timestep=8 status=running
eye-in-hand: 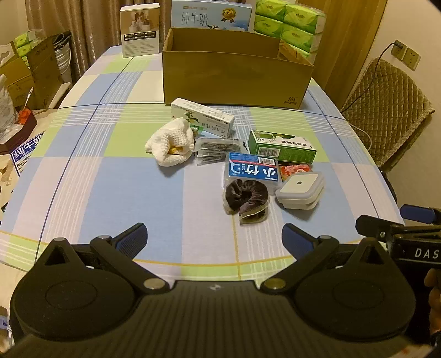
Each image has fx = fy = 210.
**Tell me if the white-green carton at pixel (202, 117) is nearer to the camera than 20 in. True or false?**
True.

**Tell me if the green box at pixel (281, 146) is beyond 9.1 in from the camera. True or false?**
True.

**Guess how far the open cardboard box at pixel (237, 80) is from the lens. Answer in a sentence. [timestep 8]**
The depth of the open cardboard box at pixel (237, 80) is 15.8 in.

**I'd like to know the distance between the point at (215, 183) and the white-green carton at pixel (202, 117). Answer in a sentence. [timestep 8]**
The white-green carton at pixel (202, 117) lies at a distance from the point at (215, 183) of about 5.3 in.

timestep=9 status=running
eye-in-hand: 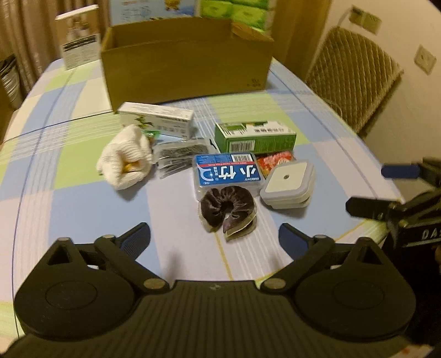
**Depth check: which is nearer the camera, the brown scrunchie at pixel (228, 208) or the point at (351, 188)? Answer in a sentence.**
Between the brown scrunchie at pixel (228, 208) and the point at (351, 188), the lens is nearest to the brown scrunchie at pixel (228, 208).

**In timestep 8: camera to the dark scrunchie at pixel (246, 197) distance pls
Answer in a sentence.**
The dark scrunchie at pixel (246, 197) has a depth from the camera of 11.3 in.

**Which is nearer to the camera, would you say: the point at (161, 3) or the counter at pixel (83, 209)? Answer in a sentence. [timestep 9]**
Of the counter at pixel (83, 209) and the point at (161, 3), the one nearer the lens is the counter at pixel (83, 209).

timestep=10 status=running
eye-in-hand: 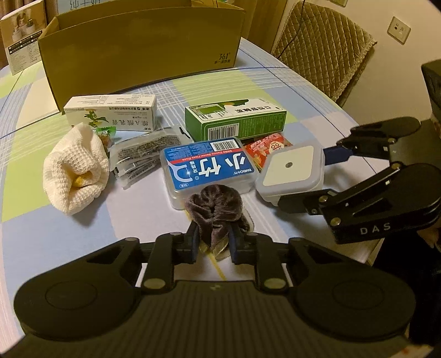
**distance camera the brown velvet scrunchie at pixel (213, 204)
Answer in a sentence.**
The depth of the brown velvet scrunchie at pixel (213, 204) is 5.9 in.

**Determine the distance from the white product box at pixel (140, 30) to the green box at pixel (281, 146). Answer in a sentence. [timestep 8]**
Measured point to point, the white product box at pixel (140, 30) and the green box at pixel (281, 146) are 23.3 in apart.

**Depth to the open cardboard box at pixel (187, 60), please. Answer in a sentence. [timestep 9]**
The open cardboard box at pixel (187, 60) is at a depth of 12.6 in.

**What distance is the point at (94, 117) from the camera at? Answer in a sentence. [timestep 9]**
The estimated depth of the point at (94, 117) from the camera is 13.3 in.

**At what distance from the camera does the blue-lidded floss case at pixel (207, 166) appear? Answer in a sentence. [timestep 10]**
Along the camera's viewing axis, the blue-lidded floss case at pixel (207, 166) is 7.2 in out.

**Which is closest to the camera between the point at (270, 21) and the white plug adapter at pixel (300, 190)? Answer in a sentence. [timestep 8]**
Measured from the camera, the closer of the point at (270, 21) and the white plug adapter at pixel (300, 190) is the white plug adapter at pixel (300, 190).

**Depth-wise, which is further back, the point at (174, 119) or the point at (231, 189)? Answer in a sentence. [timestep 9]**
Of the point at (174, 119) and the point at (231, 189), the one with the larger depth is the point at (174, 119).

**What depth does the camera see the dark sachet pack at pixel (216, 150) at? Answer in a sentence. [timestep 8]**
Looking through the camera, the dark sachet pack at pixel (216, 150) is about 13.1 in away.

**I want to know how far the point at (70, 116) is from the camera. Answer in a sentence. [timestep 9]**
The point at (70, 116) sits 13.2 in from the camera.

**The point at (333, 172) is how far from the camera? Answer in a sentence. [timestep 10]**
Seen from the camera, the point at (333, 172) lies at a depth of 9.9 in.

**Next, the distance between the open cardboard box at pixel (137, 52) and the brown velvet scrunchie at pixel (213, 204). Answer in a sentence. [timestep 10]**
The estimated distance from the brown velvet scrunchie at pixel (213, 204) to the open cardboard box at pixel (137, 52) is 9.8 in.

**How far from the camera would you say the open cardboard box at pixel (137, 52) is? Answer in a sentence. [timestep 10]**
The distance from the camera to the open cardboard box at pixel (137, 52) is 9.7 in.

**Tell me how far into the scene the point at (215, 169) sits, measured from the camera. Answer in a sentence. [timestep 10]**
The camera sees the point at (215, 169) at a depth of 7.2 in.

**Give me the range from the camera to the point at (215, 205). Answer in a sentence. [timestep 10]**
The z-distance from the camera to the point at (215, 205) is 5.9 in.

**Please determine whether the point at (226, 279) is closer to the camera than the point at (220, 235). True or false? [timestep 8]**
True.

